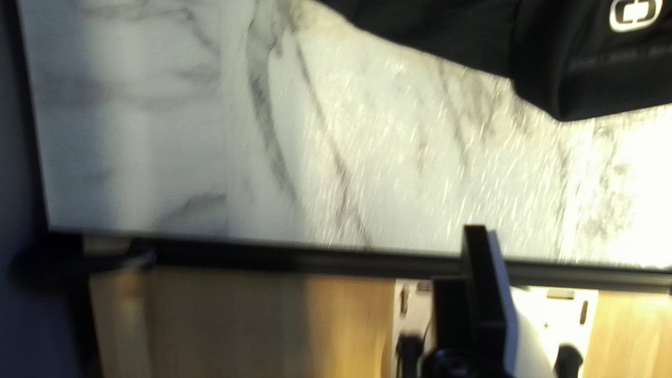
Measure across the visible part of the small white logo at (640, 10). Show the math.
Physical span ≈ 3.9 cm
Opposite edges: (609, 15), (661, 8)
Span in pixels = √((661 - 609)² + (15 - 8)²) = 52 px
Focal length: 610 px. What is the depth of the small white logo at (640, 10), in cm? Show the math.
Depth = focal length · physical span / span in pixels = 610 · 3.9 / 52 = 45.8 cm
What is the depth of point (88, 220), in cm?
54.1
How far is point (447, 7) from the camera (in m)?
0.469
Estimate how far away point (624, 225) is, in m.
0.537
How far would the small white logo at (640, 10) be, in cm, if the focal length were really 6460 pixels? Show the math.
Depth = focal length · physical span / span in pixels = 6460 · 3.9 / 52 = 484.5 cm
